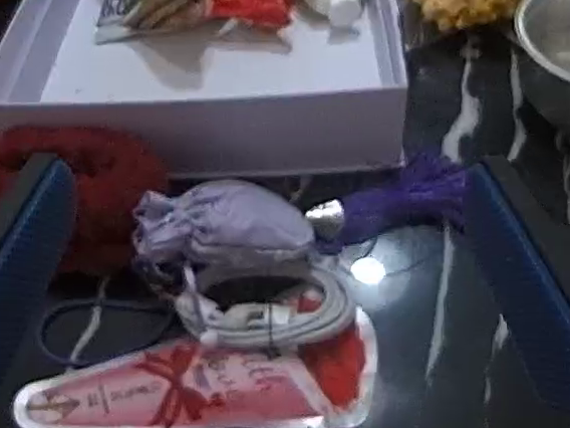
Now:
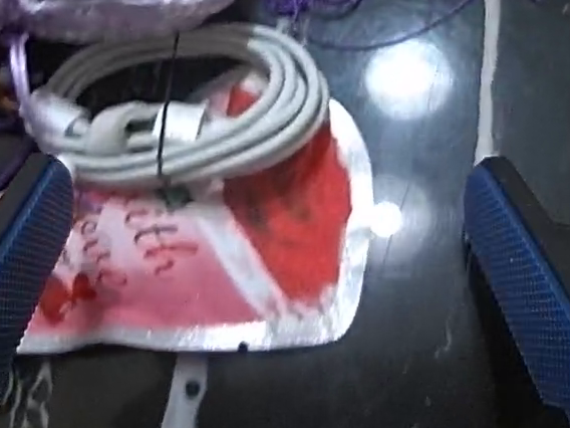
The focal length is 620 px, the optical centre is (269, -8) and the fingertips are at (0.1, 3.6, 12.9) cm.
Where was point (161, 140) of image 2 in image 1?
[269, 324]
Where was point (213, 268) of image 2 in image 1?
[292, 390]
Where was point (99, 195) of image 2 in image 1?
[228, 350]
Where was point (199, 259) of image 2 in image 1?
[285, 385]
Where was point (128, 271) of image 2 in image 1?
[245, 391]
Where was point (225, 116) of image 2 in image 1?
[299, 311]
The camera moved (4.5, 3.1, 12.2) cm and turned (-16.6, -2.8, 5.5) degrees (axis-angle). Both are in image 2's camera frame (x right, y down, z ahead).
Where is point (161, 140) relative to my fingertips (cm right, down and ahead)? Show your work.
In image 1: (269, 324)
Lens distortion: large, but it has little effect on this depth
Without the rotation = (269, 324) rotated by (16.6, 2.8, -5.5) degrees = (319, 117)
Shift in x = 319 − 161 = 158 px
Pixels from centre = 319 − 269 = 50 px
Depth = (focal length × move right − pixels from centre × move ahead) / shift = (620 × 4.5 − 50 × 12.2) / 158 = (2790 − 610) / 158 = 2180 / 158 = 13.8 cm
Right of the camera = (x − centre x) × depth / focal length = (161 − 269) × 13.8 / 620 = -2.4 cm
Down from the camera = (y − centre y) × depth / focal length = (140 − (-8)) × 13.8 / 620 = 3.3 cm
Offset = (right, down, depth) − fingertips = (-2.4, 3.3, 13.8) − (0.1, 3.6, 12.9) = (-2.5, -0.3, 0.9) cm
If I closed now, would that point be between the fingertips? maybe
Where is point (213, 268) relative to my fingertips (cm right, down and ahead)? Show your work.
In image 1: (292, 390)
Lens distortion: too large to triangulate
Depth by eye ≈ 12.2 cm
Right of the camera ≈ -1.2 cm
Down from the camera ≈ 5.9 cm
Offset = (right, down, depth) − fingertips = (-1.2, 5.9, 12.2) − (0.1, 3.6, 12.9) = (-1.3, 2.3, -0.7) cm
If I closed now, would that point be between the fingertips? no
